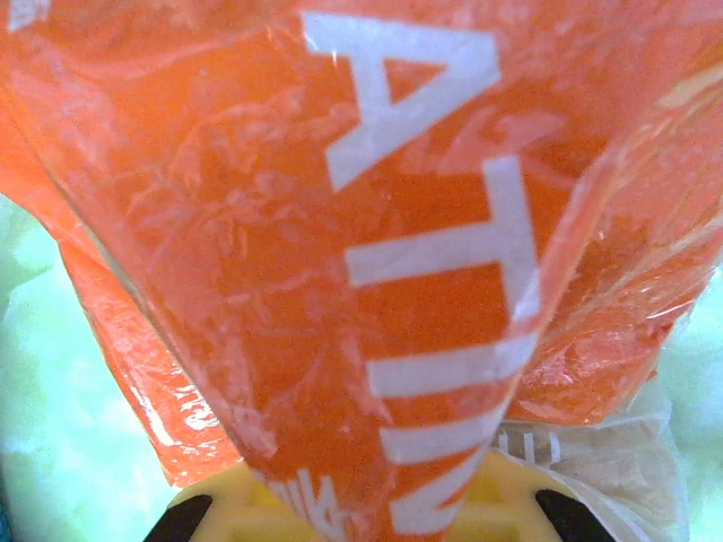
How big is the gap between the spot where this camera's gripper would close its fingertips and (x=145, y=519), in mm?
108

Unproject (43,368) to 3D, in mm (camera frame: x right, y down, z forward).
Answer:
(-105, 32, 142)

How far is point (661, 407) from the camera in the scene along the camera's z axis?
12.3 centimetres

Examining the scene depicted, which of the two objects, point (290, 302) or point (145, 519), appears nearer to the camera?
point (290, 302)

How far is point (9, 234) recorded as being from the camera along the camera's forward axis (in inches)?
5.28

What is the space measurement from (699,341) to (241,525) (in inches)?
4.95

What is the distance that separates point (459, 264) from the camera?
0.169 feet

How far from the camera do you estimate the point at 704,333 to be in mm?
119

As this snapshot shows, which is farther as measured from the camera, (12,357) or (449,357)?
(12,357)

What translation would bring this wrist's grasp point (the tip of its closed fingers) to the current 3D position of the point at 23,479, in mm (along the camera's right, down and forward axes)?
(-121, 36, 59)

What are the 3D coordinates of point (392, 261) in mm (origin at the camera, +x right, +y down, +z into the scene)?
(3, -1, 52)

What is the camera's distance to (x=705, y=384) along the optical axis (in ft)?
0.396

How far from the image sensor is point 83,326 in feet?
0.452

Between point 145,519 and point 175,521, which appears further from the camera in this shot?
point 145,519

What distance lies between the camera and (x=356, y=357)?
0.053m

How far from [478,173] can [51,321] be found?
0.478 feet

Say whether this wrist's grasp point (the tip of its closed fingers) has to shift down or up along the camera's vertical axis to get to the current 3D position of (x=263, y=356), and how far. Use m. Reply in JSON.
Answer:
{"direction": "up", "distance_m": 0.026}

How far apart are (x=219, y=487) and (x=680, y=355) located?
0.404 ft

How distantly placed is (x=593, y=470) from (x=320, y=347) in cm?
10.2

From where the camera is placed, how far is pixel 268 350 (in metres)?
0.055

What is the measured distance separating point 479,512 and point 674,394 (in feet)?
0.320

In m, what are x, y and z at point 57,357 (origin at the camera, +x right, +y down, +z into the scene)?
(-0.100, 0.028, 0.141)

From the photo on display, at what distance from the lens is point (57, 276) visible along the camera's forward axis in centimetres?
13.5

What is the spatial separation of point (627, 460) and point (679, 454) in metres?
0.018

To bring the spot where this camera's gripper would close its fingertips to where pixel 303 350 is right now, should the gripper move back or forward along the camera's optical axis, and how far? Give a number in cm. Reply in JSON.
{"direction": "back", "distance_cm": 3.9}
